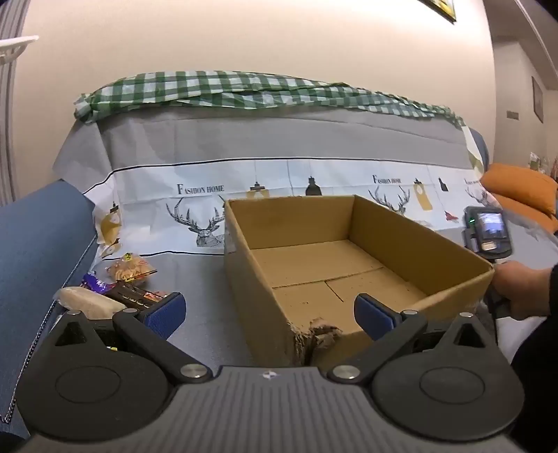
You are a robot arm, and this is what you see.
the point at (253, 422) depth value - 1.7 inches
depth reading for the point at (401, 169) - 32.3 inches
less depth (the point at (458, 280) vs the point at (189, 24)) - the point at (458, 280)
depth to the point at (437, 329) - 3.1 inches
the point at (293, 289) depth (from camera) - 15.0 inches
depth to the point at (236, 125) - 27.0 inches
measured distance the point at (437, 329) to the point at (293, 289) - 12.1 inches
